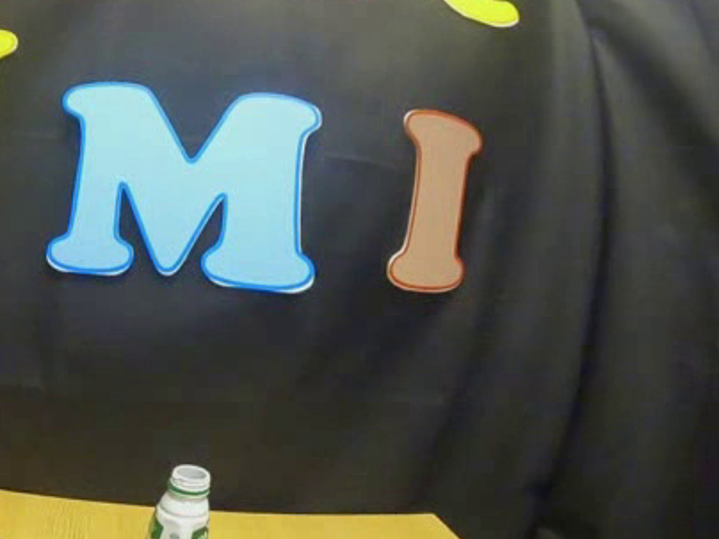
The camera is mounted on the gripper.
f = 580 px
closer to viewer the point at (x=132, y=109) vs the point at (x=545, y=269): The point at (x=132, y=109)
the point at (x=132, y=109) to the point at (x=317, y=56) dist: 224 mm
the point at (x=476, y=461) z-depth: 708 mm
estimated depth of the point at (x=557, y=146): 767 mm
the point at (x=517, y=335) depth estimate: 721 mm
the point at (x=317, y=56) depth value: 637 mm
the point at (x=467, y=185) camera depth: 706 mm
